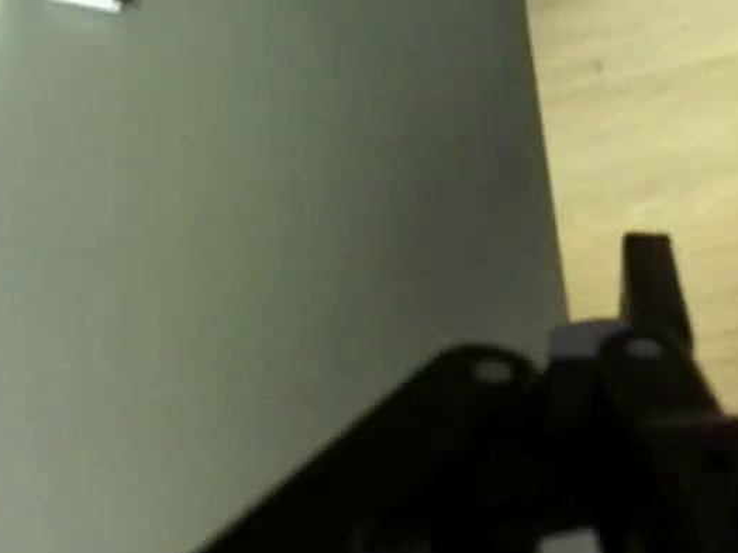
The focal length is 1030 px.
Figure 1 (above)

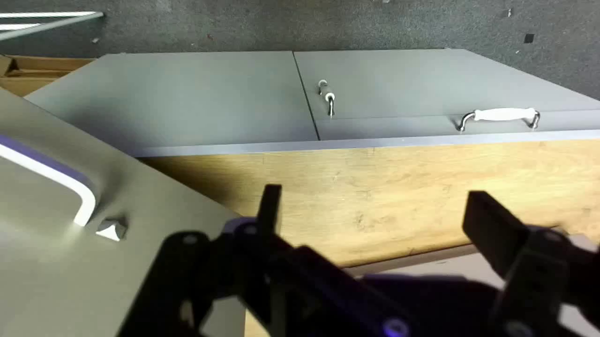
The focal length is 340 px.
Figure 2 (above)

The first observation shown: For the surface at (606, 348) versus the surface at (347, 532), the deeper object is the surface at (606, 348).
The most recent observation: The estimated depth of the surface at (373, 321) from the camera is 0.070 metres.
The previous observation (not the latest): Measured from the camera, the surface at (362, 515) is 0.102 metres away.
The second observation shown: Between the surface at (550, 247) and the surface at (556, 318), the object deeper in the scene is the surface at (550, 247).
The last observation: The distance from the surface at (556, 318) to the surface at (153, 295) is 0.092 metres.
